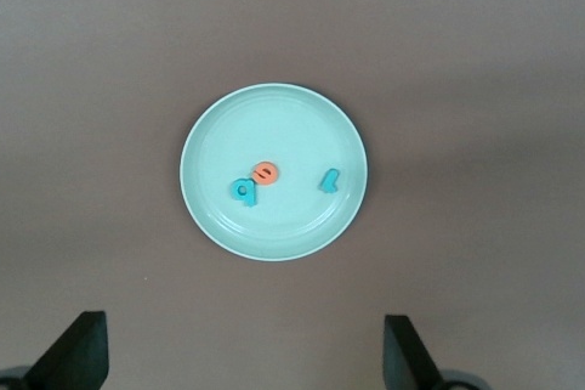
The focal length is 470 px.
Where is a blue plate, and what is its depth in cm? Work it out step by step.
Location: (282, 124)
Edges: (180, 172), (365, 172)
Apparent span = 365 − 180 = 185 px
True span ≈ 19.8 cm
Depth = focal length × true span ÷ apparent span = 470 × 19.8 ÷ 185 = 50.3 cm
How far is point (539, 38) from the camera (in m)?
0.49
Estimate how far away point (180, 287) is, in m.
0.56
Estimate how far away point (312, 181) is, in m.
0.52
